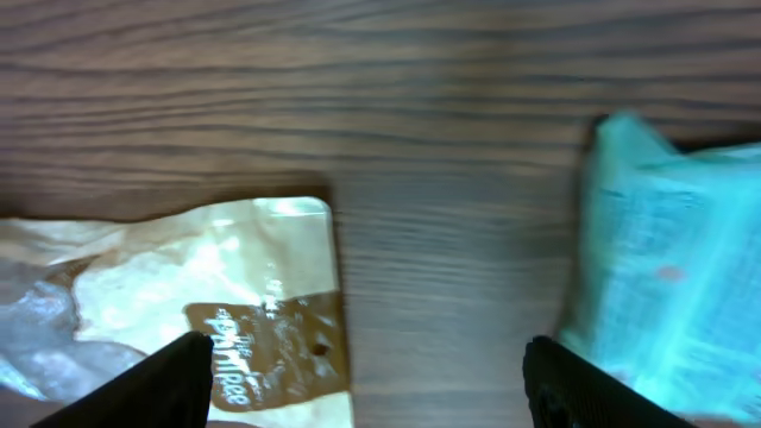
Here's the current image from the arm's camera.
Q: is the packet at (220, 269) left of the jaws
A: yes
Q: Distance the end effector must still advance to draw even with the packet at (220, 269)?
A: 7.4 centimetres
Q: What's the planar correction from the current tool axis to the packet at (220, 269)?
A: left 7.0 centimetres and down 2.3 centimetres
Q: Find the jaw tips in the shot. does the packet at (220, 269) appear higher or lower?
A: higher
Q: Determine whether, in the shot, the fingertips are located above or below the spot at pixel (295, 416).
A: above
